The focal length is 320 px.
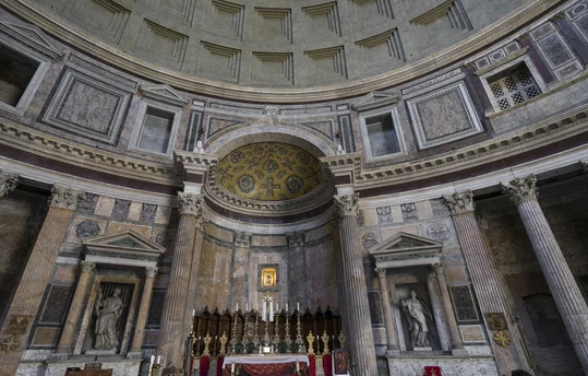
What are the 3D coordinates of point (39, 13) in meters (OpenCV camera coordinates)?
(-10.41, -7.12, 12.66)

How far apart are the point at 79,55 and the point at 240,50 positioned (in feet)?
26.5

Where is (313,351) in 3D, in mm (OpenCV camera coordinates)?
(705, 5960, 11883)

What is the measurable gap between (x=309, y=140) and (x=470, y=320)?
9538 mm

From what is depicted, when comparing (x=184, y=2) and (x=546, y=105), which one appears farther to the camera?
(x=184, y=2)

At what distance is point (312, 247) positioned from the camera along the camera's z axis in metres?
15.1

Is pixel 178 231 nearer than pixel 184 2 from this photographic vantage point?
Yes

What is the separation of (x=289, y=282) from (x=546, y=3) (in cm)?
1602

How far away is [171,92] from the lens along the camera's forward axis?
50.1 ft

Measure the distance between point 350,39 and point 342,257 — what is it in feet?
40.3

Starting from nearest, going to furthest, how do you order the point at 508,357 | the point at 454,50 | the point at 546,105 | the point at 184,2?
the point at 508,357
the point at 546,105
the point at 454,50
the point at 184,2

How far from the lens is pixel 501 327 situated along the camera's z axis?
1035 cm

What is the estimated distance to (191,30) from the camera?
17429 mm

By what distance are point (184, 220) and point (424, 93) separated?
12092 millimetres

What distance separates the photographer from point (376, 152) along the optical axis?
15306 millimetres

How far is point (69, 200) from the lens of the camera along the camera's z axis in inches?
446

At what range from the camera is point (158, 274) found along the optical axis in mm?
11897

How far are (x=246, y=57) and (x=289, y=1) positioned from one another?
4.60 meters

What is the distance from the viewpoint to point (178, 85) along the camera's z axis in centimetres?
1577

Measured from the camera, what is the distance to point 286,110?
54.8 feet

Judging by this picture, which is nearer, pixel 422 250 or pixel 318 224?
pixel 422 250

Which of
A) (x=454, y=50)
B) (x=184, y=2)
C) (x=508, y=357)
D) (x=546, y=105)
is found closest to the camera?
(x=508, y=357)

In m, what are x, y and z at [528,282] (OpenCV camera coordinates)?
(8.91, 3.58, 12.48)
